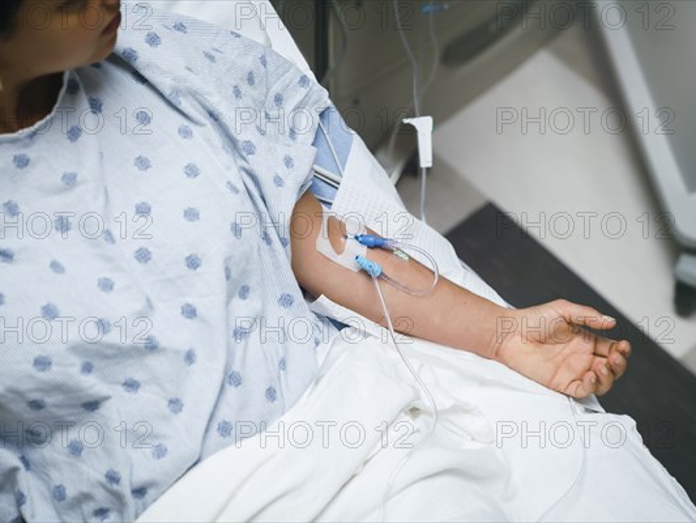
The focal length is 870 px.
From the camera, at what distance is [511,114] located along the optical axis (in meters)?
2.18

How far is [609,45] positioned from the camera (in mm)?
2081

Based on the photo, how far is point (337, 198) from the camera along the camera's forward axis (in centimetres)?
129

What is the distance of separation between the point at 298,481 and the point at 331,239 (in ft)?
1.20

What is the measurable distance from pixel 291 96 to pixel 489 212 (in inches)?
32.0

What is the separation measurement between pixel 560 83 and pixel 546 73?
5cm

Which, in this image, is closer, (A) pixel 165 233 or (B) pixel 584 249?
(A) pixel 165 233

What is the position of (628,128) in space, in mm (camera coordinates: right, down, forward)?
(697, -329, 2152)

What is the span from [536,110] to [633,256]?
19.0 inches

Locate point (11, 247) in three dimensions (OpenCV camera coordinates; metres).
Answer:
(-0.38, -0.02, 0.99)

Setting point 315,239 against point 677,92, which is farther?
point 677,92

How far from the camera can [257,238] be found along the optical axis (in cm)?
113

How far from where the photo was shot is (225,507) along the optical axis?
100 centimetres

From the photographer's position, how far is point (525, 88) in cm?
223

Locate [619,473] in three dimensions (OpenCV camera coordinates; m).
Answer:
(0.34, 0.27, 1.09)

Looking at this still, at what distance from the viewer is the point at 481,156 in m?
2.10

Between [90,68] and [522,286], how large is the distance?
1071mm

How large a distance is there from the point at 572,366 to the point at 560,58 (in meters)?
1.33

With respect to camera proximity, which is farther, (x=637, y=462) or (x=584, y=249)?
(x=584, y=249)

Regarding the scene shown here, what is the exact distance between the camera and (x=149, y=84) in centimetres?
114

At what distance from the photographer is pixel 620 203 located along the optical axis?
6.62 ft
